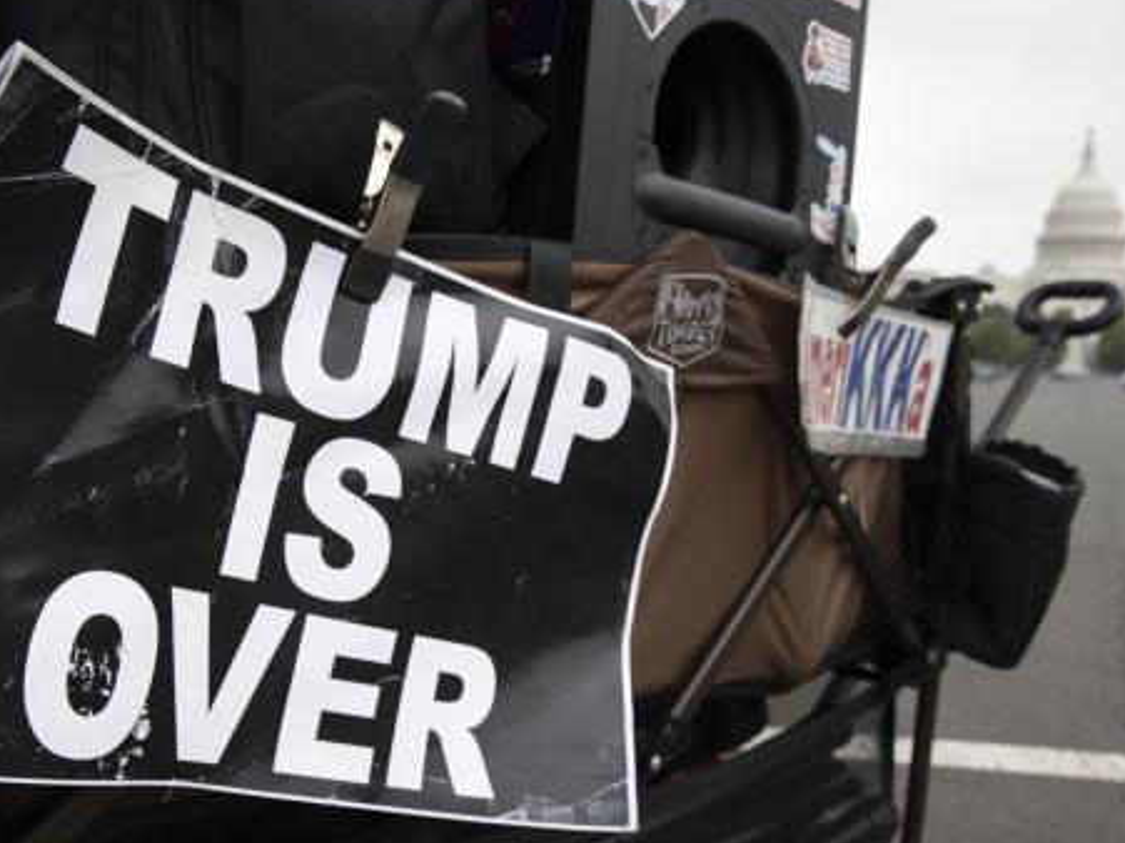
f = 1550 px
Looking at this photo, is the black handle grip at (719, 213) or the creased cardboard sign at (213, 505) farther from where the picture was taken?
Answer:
the black handle grip
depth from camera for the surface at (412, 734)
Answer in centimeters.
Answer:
119.6 centimeters
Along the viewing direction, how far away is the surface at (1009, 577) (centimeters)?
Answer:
187.6 centimeters
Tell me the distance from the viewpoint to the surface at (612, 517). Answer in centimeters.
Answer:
130.9 centimeters
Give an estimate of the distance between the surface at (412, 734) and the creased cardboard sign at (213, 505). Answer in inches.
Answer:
9.8 inches
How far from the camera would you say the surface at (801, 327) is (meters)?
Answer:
1.532 meters
